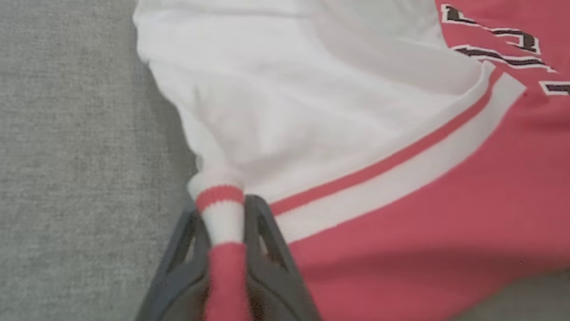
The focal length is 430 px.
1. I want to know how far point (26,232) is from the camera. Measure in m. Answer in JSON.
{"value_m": 0.096}
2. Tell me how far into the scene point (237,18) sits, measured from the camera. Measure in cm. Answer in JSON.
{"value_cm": 16.7}
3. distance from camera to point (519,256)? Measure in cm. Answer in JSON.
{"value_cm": 12.3}
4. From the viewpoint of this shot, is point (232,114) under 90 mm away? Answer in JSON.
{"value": false}
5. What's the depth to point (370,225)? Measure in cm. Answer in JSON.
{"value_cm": 11.8}
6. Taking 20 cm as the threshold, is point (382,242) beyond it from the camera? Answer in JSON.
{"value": false}
